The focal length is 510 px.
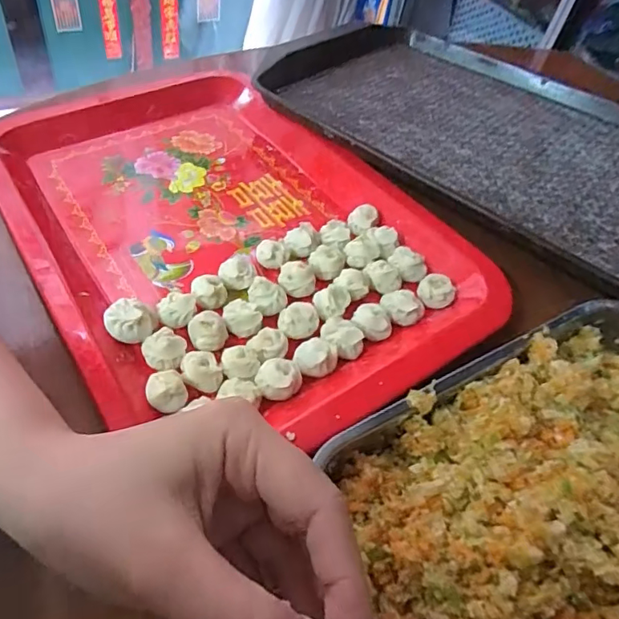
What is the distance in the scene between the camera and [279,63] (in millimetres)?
486

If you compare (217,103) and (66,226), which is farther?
(217,103)

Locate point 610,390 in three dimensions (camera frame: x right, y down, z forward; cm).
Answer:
(15.7, 4.0, 30.9)

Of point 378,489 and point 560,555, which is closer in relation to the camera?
point 560,555

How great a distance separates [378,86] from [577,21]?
527mm

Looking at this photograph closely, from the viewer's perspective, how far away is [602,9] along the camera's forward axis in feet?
2.75

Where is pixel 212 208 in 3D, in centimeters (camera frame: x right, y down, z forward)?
(-8.1, -8.3, 40.2)

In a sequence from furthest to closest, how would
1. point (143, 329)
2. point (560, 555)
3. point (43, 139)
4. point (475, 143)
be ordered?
point (475, 143)
point (43, 139)
point (143, 329)
point (560, 555)

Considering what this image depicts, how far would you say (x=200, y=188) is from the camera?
0.41 m

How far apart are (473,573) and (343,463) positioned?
0.223 ft

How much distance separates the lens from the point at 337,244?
37.8 cm

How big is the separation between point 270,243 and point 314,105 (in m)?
0.19

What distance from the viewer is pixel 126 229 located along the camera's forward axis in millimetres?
372

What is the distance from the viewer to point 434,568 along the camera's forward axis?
0.719 feet

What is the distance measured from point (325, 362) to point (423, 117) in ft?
1.00

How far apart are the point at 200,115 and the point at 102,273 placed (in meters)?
0.22

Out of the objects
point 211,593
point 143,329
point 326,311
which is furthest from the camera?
point 326,311

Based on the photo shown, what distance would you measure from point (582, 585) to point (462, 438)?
70 mm

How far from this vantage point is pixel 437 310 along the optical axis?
1.189 ft

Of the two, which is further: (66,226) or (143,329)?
(66,226)

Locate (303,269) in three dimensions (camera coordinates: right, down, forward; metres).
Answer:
(-0.007, -0.029, 0.349)

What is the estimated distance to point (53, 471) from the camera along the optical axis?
17.6 cm

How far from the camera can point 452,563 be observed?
0.22 m
